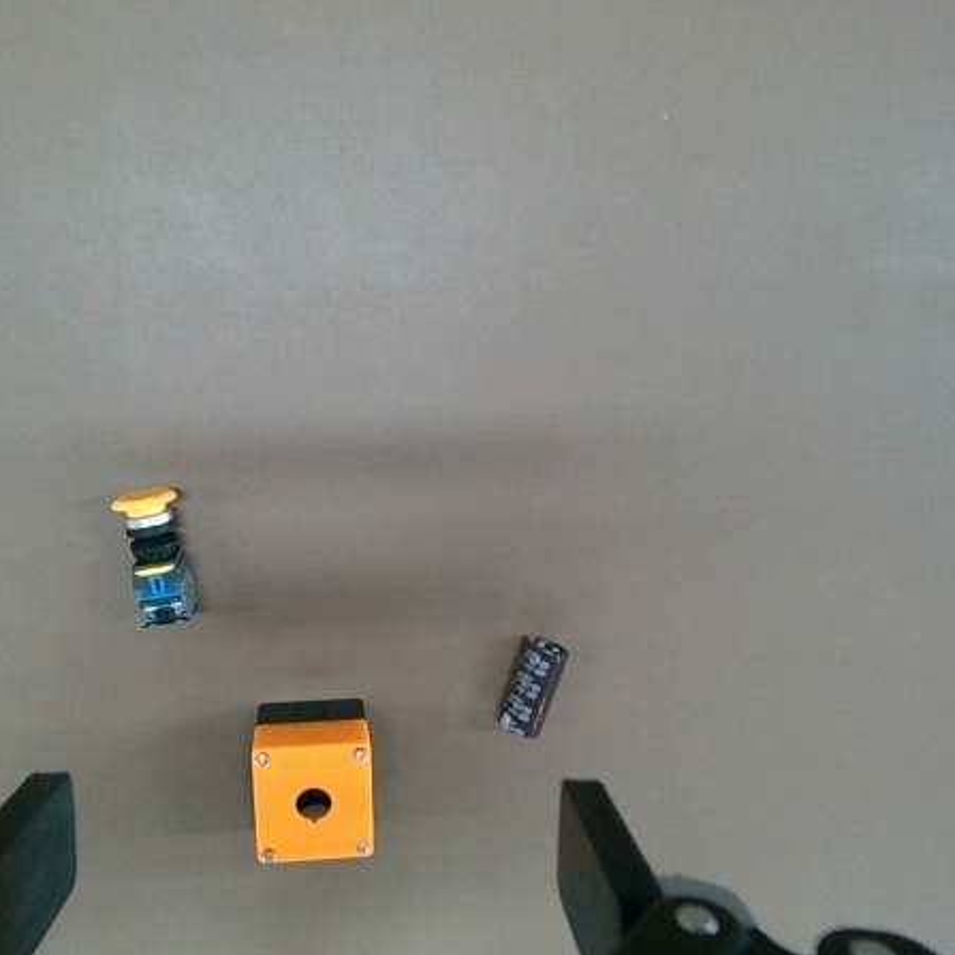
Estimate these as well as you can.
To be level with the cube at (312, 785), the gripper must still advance 32 cm.
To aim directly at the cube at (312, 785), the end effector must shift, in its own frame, down.
